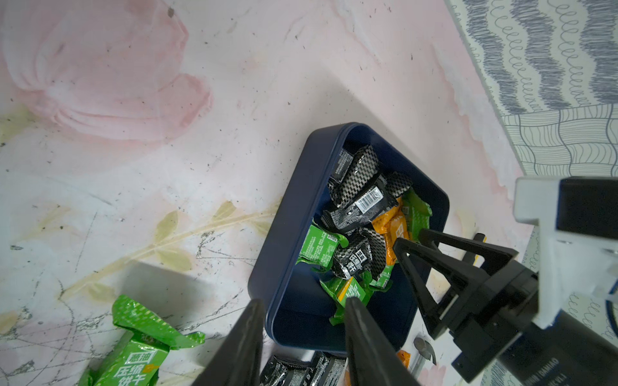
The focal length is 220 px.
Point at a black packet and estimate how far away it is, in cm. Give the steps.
Location: (352, 258)
Endpoints: (334, 273), (368, 241)
Apparent size = sqrt((368 - 334)**2 + (273 - 241)**2) = 47 px
True size ~ 5.3 cm
Depth = focal length * true size / apparent size = 220 * 5.3 / 47 = 24.8 cm
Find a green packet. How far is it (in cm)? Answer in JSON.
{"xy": [415, 208], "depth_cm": 25.6}
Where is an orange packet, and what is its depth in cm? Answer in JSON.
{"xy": [380, 223], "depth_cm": 24.5}
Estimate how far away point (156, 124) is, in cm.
16.3
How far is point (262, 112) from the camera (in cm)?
20.1
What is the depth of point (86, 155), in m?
0.146
